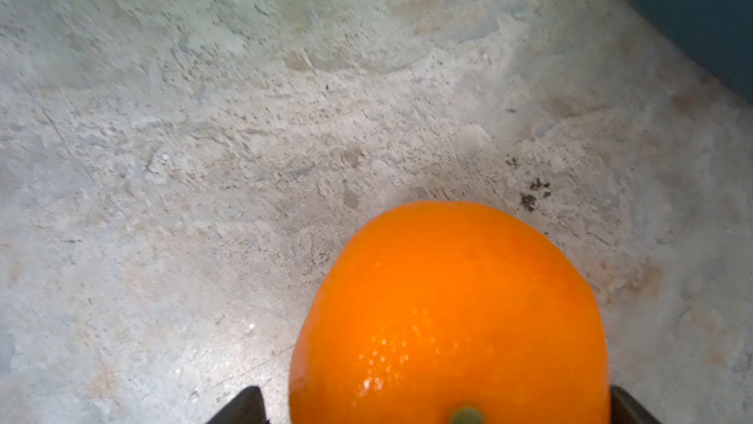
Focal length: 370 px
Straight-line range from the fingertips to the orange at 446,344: 4 cm.
